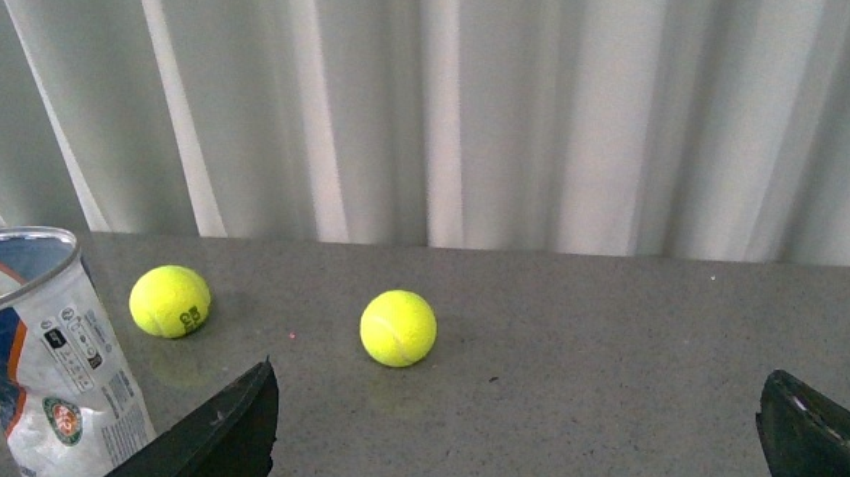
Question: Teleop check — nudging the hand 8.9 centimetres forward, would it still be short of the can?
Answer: Yes

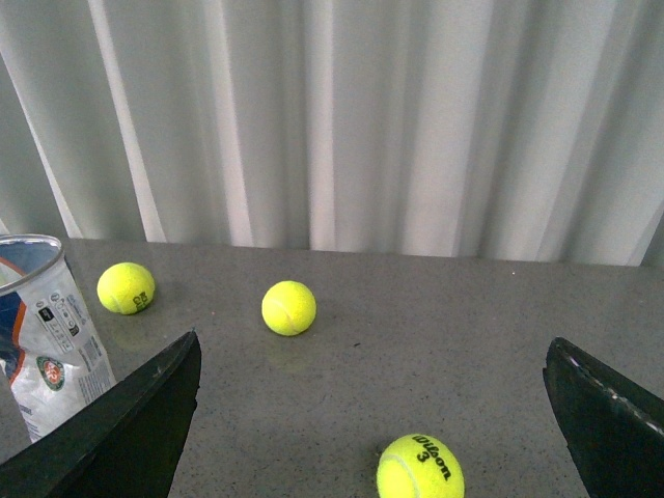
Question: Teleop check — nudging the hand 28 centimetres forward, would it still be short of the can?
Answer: No

